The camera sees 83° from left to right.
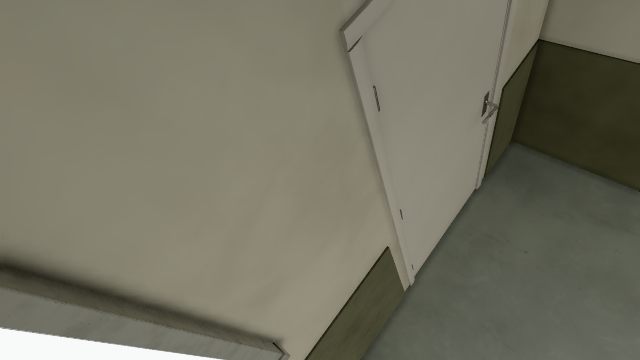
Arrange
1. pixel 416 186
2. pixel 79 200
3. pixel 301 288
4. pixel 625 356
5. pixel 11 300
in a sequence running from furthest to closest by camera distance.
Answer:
pixel 625 356 > pixel 416 186 > pixel 301 288 > pixel 79 200 > pixel 11 300

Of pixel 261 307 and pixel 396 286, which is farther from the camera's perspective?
pixel 396 286

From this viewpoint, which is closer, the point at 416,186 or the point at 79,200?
the point at 79,200

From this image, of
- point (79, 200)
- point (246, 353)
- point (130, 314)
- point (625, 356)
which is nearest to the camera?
point (79, 200)

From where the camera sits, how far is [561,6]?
5.710 ft

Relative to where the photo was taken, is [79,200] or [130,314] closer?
[79,200]

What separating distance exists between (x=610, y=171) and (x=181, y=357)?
2.699 metres

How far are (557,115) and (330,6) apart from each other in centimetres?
216.2

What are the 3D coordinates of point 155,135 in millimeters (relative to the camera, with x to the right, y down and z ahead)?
(-236, -64, 516)

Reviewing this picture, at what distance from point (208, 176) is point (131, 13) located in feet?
0.922

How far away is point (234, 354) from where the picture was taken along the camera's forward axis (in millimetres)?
895

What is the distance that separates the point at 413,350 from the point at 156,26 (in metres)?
2.293

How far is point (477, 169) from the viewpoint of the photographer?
235.2 centimetres

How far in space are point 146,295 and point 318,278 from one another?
0.644 metres

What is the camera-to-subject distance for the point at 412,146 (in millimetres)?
1295

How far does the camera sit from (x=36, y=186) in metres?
0.431

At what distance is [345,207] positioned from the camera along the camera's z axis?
3.623 ft

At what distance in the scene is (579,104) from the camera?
6.842 feet

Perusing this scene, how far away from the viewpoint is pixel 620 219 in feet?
7.388

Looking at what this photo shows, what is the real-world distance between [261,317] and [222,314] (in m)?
0.186

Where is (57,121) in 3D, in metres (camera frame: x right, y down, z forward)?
(-0.303, -0.067, 0.416)

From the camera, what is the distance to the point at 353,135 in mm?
939

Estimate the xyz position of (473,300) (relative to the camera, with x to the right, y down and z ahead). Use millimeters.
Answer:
(962, 755, 2257)
